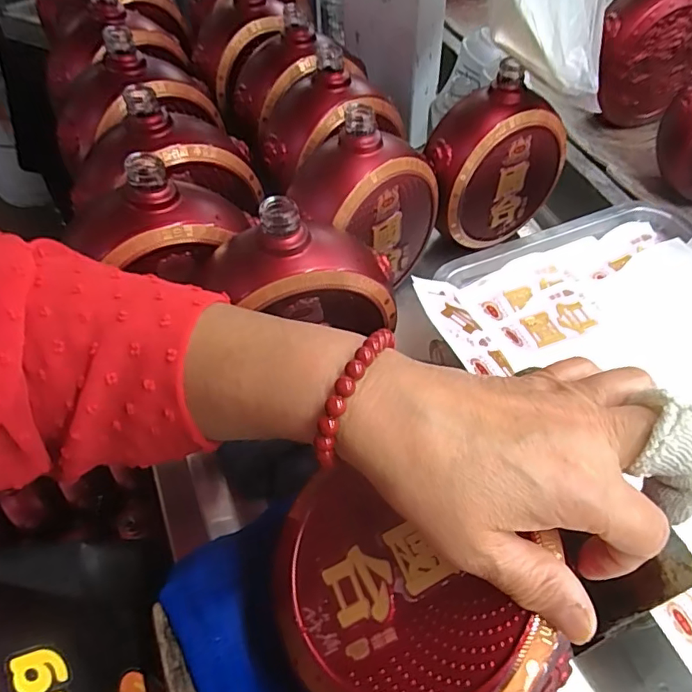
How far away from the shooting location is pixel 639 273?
42.6 centimetres

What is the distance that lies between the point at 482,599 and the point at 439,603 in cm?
1.8

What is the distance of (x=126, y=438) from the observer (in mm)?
260

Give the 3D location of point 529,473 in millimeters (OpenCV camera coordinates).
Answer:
(64, 45, 169)

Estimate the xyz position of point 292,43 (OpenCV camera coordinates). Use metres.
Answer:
(-0.044, -0.266, 0.499)

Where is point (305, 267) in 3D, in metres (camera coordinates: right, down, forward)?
(-0.022, -0.044, 0.314)

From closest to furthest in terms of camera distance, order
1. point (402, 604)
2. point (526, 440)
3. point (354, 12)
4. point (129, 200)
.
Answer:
point (526, 440)
point (402, 604)
point (129, 200)
point (354, 12)

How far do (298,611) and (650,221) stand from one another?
44.5cm

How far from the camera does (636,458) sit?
178 millimetres

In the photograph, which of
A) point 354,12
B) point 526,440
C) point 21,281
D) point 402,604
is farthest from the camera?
point 354,12

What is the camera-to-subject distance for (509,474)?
17.0 cm

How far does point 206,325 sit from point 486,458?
13.2 cm

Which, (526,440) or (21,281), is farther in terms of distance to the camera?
(21,281)

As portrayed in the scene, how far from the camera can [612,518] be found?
0.547 ft

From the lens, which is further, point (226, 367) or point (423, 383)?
point (226, 367)

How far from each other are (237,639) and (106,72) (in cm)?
44.2

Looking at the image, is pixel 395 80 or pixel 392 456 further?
pixel 395 80

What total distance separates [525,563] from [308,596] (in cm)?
10.2

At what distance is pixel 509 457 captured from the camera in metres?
0.172

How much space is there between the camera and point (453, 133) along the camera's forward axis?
452mm

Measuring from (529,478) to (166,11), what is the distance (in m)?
0.645

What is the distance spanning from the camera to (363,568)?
220 mm

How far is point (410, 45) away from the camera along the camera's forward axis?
55.7 cm
